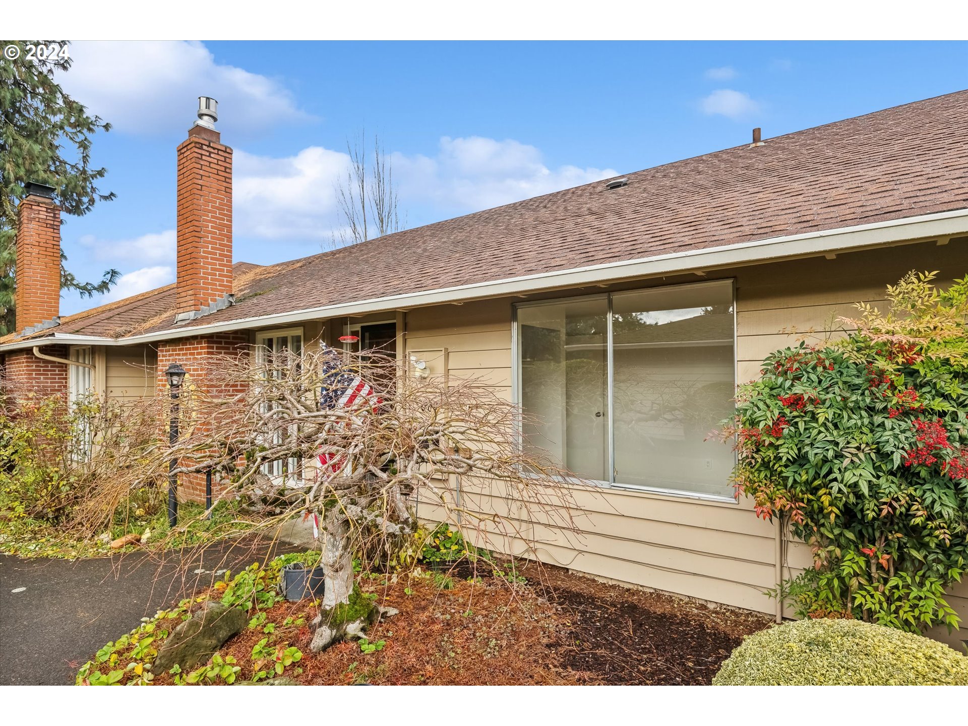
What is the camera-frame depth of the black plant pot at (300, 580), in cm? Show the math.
Opposite edges: (281, 582), (324, 582)
True size parallel to the image plane ≈ 32.3 cm
Size in pixels = 324 − 281 = 43 px
Focal length ≈ 500 px
Depth = focal length × true size ÷ size in pixels = 500 × 32.3 ÷ 43 = 375.6 cm
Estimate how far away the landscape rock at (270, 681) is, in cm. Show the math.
Opposite edges: (235, 683), (298, 683)
True size parallel to the image plane ≈ 35.3 cm
Size in pixels = 298 − 235 = 63 px
Depth = focal length × true size ÷ size in pixels = 500 × 35.3 ÷ 63 = 280.2 cm
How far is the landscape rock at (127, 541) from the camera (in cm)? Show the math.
Opposite edges: (109, 545), (141, 536)
True size parallel to the image plane ≈ 37.5 cm
Size in pixels = √((141 − 109)² + (545 − 536)²) = 33 px
Depth = focal length × true size ÷ size in pixels = 500 × 37.5 ÷ 33 = 568.2 cm
